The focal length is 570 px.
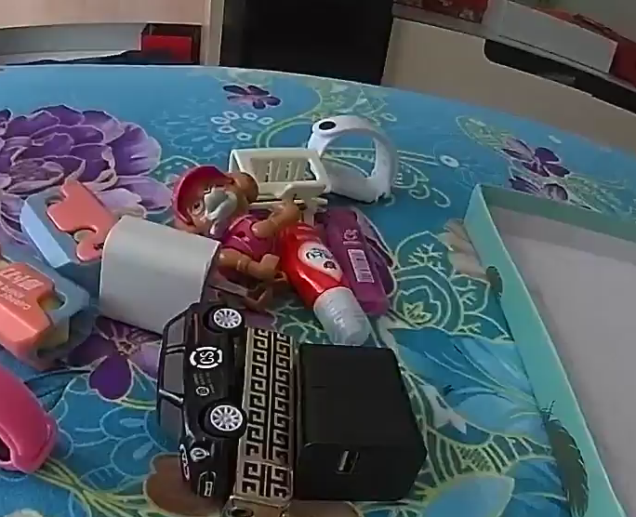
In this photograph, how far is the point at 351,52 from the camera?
1353mm

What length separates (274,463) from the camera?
173mm

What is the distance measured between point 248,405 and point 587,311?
223 millimetres

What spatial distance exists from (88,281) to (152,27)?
4.693ft

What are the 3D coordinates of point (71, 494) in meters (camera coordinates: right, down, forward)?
(-0.077, 0.074, 0.156)

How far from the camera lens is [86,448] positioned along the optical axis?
173 mm

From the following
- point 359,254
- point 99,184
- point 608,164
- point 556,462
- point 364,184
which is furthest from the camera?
point 608,164

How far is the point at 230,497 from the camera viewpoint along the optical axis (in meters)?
0.159

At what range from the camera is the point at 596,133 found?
5.246ft

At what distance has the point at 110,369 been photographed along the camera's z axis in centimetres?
20.5

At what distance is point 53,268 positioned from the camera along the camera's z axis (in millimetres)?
231

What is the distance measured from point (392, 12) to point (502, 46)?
1.032 feet

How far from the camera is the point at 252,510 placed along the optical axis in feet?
0.532

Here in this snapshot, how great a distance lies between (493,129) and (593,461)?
1.213ft

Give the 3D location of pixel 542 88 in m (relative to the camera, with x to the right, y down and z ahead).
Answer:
(0.650, -0.493, 1.489)

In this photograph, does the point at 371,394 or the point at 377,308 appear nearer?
the point at 371,394

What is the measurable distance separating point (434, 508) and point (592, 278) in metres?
0.221

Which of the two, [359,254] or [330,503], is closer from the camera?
[330,503]

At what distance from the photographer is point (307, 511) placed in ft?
0.580

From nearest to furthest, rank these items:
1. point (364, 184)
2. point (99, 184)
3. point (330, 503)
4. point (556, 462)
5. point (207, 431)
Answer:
point (207, 431) < point (330, 503) < point (556, 462) < point (99, 184) < point (364, 184)

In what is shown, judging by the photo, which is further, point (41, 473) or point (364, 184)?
point (364, 184)

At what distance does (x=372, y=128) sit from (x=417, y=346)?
0.140 metres

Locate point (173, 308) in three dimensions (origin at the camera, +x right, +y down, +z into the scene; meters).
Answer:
(-0.056, 0.019, 0.217)
